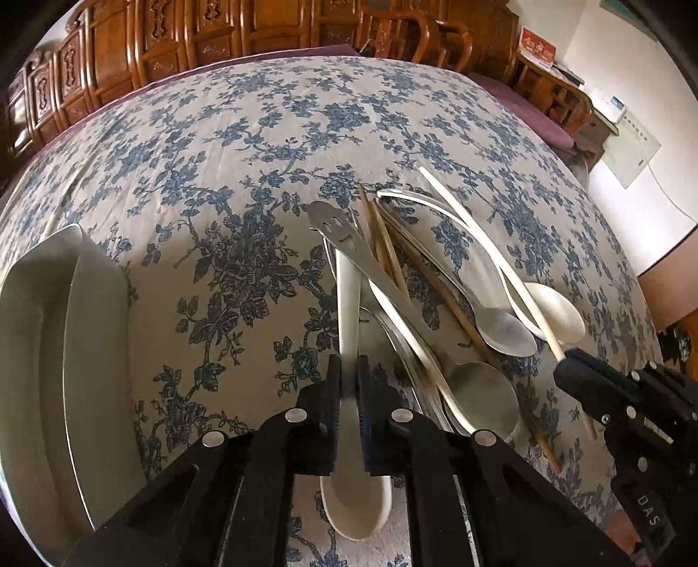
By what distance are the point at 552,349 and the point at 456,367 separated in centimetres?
5.5

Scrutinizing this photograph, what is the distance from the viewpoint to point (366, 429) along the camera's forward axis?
7.3 centimetres

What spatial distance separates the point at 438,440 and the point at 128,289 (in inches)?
7.35

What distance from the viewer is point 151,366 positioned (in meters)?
0.116

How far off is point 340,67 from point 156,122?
0.292 meters

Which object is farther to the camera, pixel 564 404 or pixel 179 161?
pixel 179 161

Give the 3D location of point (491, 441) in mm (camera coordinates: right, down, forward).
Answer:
(42, 42, 62)

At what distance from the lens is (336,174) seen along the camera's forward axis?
0.619 ft

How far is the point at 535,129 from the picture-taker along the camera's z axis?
60.0 centimetres

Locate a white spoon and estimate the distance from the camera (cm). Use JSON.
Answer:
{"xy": [348, 301], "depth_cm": 12.9}

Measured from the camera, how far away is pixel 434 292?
15.4 centimetres

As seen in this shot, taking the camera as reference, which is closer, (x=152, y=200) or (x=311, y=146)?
(x=152, y=200)

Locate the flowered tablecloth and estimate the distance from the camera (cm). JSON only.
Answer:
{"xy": [218, 144], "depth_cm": 19.8}

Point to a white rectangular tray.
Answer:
(66, 349)

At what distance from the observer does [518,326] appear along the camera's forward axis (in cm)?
14.8

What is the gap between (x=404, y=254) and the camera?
6.43 inches

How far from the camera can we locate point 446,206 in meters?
0.186

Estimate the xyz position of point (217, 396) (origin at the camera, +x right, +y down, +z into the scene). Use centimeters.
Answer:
(-6.6, 5.0, 11.6)

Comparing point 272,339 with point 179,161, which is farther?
point 179,161

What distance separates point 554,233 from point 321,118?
0.258 meters
